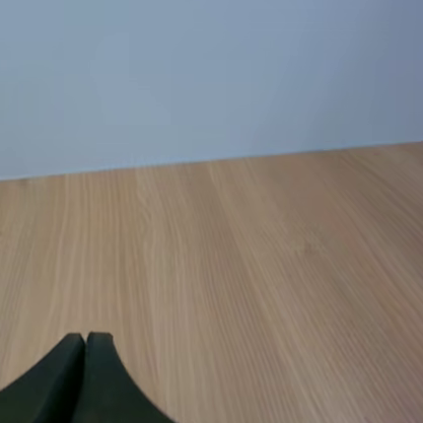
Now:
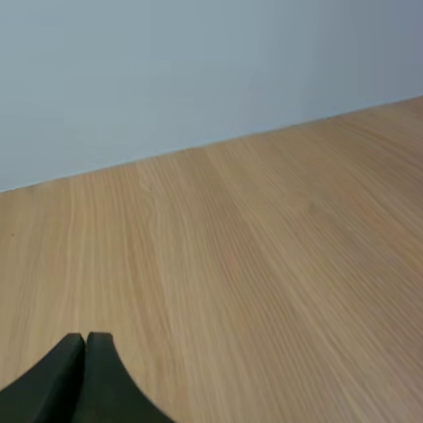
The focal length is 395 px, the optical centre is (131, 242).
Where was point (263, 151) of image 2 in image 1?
[265, 177]
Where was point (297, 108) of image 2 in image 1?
[305, 136]
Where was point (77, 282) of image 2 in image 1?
[64, 299]
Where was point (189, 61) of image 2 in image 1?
[204, 75]
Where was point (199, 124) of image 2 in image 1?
[205, 139]
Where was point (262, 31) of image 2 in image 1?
[283, 56]
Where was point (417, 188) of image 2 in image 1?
[412, 243]
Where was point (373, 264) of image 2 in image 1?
[362, 322]
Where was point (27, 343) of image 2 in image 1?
[8, 361]
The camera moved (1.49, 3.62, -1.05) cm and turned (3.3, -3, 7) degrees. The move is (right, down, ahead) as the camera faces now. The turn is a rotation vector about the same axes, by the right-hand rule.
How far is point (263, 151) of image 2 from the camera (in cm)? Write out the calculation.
In image 1: (265, 177)
Lens distortion: small
Corrected for the turn = (265, 177) rotated by (-3.3, 3, -7) degrees = (279, 182)
Parallax in y = 182 - 151 = 31 px
Pixels from centre = 182 - 242 = -60 px
Depth = (focal length * move down - pixels from centre * move ahead) / parallax = (395 * 3.62 - (-60) * (-1.05)) / 31 = (1429.9 - 63) / 31 = 1366.9 / 31 = 44.1 cm
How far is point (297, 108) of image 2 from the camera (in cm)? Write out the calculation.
In image 1: (305, 136)
Lens distortion: small
Corrected for the turn = (305, 136) rotated by (-3.3, 3, -7) degrees = (314, 136)
Parallax in y = 136 - 108 = 28 px
Pixels from centre = 136 - 242 = -106 px
Depth = (focal length * move down - pixels from centre * move ahead) / parallax = (395 * 3.62 - (-106) * (-1.05)) / 28 = (1429.9 - 111.3) / 28 = 1318.6 / 28 = 47.1 cm
